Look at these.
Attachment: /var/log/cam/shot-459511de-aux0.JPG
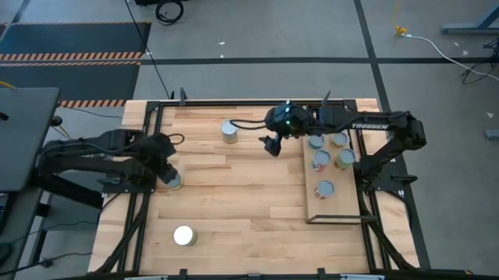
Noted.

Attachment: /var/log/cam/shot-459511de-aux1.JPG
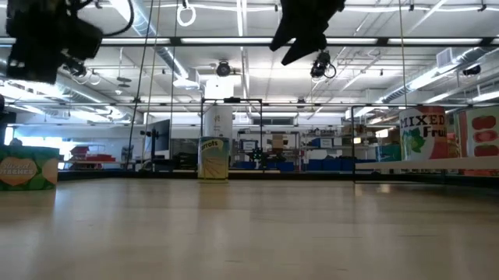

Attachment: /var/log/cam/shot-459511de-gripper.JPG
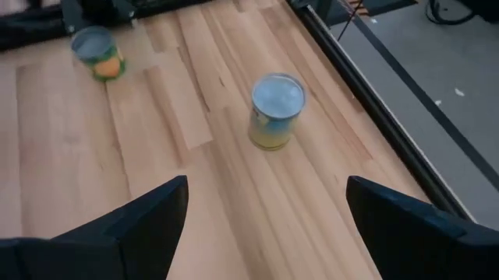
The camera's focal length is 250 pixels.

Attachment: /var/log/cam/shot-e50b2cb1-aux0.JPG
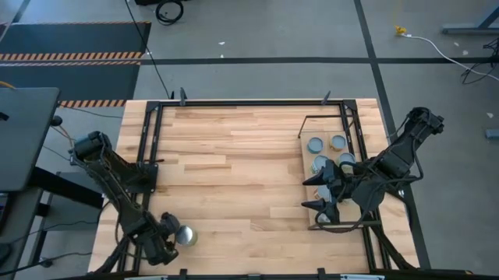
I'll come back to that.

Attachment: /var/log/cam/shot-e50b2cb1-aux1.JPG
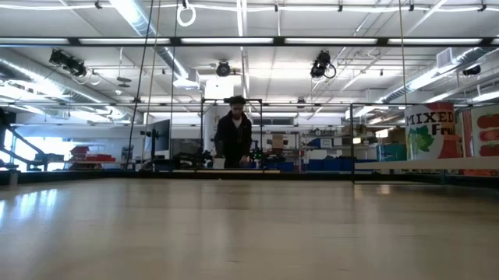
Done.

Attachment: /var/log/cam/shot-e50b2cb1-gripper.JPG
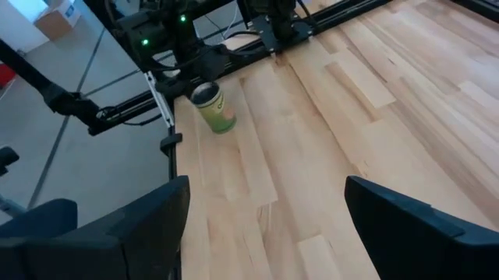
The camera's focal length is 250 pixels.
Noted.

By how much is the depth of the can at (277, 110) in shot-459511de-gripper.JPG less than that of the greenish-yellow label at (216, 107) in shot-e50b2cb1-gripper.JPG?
222 millimeters

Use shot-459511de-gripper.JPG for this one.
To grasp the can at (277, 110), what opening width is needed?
60 millimeters

